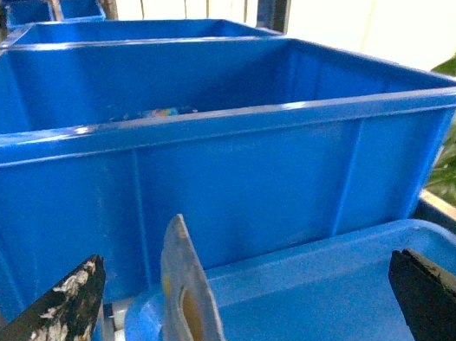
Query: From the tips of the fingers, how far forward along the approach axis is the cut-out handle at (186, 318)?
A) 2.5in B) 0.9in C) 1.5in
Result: C) 1.5in
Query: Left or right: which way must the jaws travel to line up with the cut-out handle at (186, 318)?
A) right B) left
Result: B) left
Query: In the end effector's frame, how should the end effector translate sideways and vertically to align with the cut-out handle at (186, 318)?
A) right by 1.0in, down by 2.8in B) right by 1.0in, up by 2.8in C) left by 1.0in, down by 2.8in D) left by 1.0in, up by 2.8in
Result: C) left by 1.0in, down by 2.8in
